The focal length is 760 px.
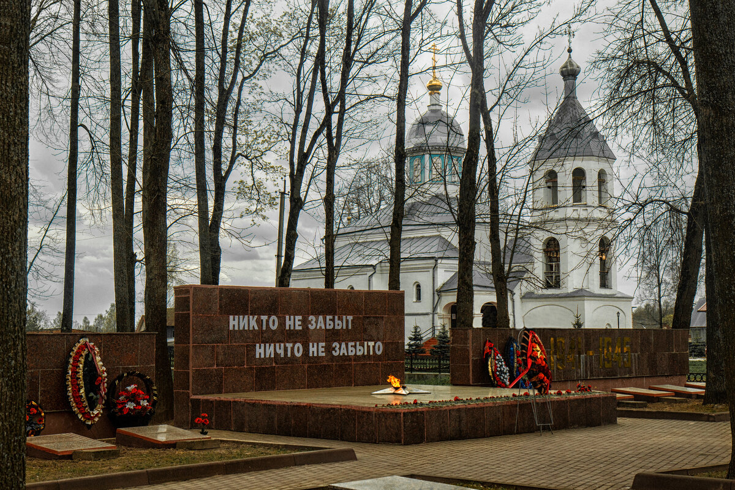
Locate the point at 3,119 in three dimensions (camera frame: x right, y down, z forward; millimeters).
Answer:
(-2188, -758, 4602)

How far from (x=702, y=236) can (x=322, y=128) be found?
9.75 meters

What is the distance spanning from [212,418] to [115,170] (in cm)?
747

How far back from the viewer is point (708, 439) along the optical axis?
10625 millimetres

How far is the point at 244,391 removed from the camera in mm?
13289

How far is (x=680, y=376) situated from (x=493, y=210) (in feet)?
22.0

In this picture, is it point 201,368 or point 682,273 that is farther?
point 682,273

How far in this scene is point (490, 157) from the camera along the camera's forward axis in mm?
20594

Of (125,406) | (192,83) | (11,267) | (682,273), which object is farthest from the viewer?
(682,273)

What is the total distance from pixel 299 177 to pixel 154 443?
11.5m

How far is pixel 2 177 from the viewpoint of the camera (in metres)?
4.55

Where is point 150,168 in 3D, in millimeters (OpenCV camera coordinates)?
(-3786, -1344, 13367)

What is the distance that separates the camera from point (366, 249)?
170 feet

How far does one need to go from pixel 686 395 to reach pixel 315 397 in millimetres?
9159

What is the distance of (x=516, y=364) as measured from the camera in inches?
605

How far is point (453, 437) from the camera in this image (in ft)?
34.6

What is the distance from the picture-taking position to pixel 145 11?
44.7ft

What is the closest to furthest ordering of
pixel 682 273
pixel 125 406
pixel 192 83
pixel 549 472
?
pixel 549 472 < pixel 125 406 < pixel 192 83 < pixel 682 273

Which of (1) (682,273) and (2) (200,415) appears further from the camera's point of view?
(1) (682,273)

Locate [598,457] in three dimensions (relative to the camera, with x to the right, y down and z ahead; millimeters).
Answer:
(2734, 2509, 9039)

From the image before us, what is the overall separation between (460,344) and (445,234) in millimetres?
37364

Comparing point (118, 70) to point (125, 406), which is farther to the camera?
point (118, 70)

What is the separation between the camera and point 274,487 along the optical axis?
723 centimetres
